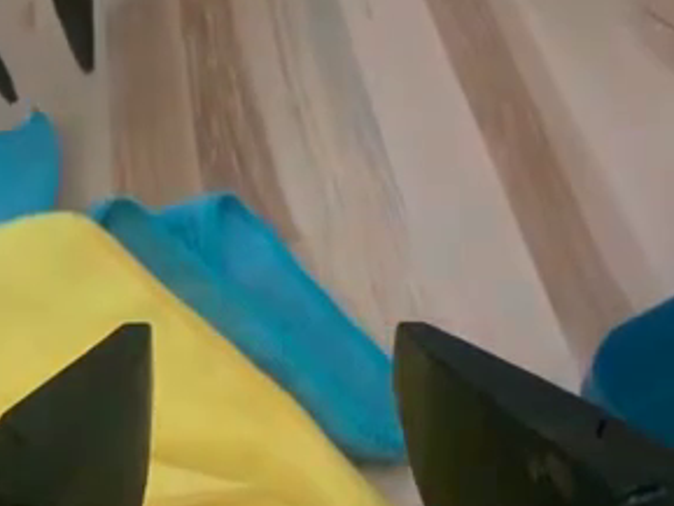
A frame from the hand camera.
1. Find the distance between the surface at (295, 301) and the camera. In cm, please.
31.3
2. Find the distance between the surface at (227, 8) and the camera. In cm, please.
42.0
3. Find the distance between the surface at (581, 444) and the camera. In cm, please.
7.5
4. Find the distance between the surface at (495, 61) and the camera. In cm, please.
39.0
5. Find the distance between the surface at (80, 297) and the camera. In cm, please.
30.4
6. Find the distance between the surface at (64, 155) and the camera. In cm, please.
36.6
